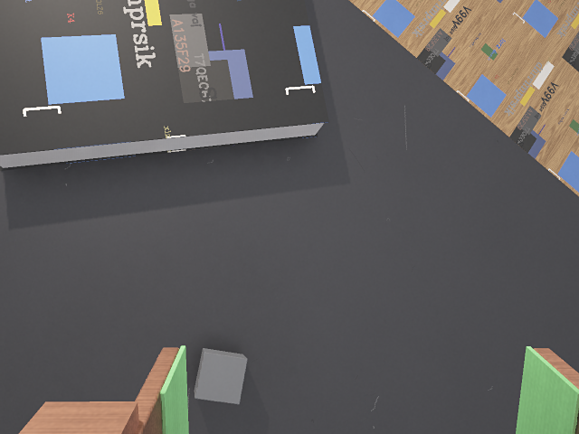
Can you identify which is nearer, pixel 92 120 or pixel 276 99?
pixel 92 120

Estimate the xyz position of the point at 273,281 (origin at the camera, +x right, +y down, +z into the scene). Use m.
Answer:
(-0.012, 0.050, 0.356)

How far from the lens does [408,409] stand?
0.360 metres

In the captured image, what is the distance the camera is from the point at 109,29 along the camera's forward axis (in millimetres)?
329

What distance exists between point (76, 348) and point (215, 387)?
0.333 ft

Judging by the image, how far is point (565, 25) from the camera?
145.3cm

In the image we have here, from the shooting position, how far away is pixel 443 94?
420 millimetres

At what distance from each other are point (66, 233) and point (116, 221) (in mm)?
35

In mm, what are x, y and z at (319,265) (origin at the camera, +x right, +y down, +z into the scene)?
(24, 38, 366)

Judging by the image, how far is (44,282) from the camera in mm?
321

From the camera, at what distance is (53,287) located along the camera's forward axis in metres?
0.321

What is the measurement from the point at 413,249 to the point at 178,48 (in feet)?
0.801

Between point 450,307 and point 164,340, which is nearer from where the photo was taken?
point 164,340

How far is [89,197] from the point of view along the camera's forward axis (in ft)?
1.107

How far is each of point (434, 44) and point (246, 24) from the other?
1.135 meters

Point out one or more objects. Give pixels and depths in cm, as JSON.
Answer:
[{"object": "block", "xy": [220, 376], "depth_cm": 30.6}, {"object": "book", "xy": [152, 78], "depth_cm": 33.0}]

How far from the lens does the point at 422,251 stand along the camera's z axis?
38.7 centimetres

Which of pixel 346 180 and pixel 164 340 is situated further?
pixel 346 180
